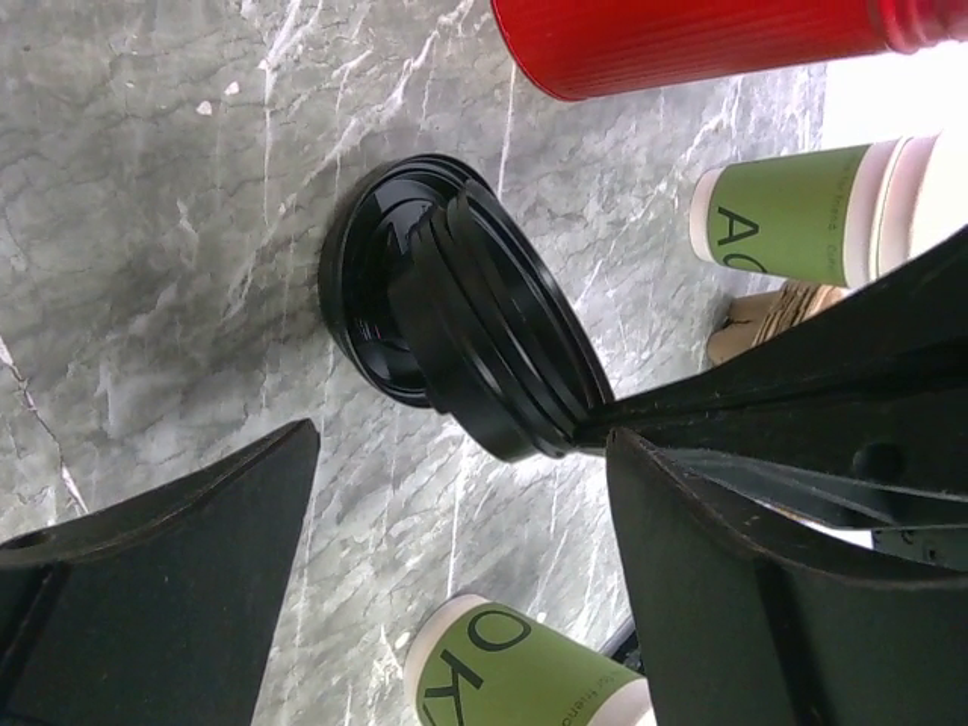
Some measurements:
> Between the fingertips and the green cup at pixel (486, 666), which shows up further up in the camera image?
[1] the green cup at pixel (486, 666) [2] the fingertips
[2]
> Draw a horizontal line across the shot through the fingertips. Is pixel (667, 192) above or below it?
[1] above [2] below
[1]
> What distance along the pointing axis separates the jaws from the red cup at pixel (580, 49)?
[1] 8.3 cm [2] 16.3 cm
[2]
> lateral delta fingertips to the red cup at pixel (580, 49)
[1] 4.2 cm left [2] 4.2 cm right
[2]
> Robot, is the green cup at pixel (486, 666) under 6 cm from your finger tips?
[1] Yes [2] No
[2]
